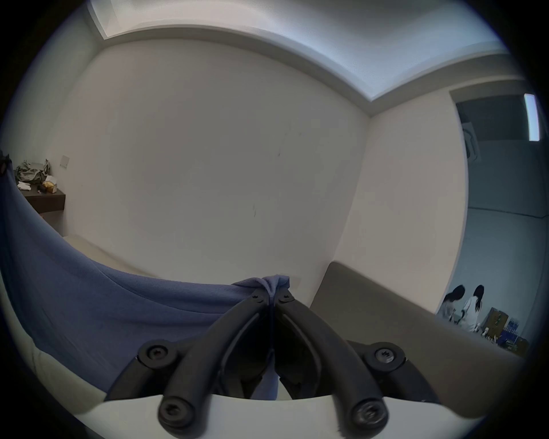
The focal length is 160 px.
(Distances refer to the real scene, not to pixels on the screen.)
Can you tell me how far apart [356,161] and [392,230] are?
0.656 metres

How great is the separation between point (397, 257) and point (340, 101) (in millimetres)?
1266

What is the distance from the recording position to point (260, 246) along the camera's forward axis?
39.91 inches

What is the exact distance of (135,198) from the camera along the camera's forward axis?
76.9cm

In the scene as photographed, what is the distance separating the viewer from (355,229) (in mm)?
1053

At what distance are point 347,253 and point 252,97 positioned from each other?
1263mm

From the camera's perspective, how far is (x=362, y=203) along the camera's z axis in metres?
1.065

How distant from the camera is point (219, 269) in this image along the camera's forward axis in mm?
958

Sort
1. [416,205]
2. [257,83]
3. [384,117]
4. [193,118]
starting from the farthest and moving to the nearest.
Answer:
[384,117] > [257,83] > [193,118] > [416,205]

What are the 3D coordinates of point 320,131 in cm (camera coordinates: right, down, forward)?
(33.8, -64.1, 104.3)

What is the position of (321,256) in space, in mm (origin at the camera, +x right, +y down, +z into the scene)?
(346, 268, 1142)

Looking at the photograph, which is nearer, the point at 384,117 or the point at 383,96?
the point at 383,96

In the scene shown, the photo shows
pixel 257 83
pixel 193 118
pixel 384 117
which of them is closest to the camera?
pixel 193 118

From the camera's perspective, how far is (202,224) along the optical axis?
2.972 feet

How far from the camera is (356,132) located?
1.128 meters

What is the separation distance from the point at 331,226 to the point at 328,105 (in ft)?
3.159

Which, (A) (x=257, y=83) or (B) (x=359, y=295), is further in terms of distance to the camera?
(A) (x=257, y=83)

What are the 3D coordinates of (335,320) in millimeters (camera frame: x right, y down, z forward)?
(380, 626, 838)

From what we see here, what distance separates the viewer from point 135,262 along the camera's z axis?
799mm

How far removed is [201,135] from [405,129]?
137.6 cm

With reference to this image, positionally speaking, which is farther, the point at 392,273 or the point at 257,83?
the point at 257,83

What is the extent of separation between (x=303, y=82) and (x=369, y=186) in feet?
3.150

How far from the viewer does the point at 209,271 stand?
94.2cm
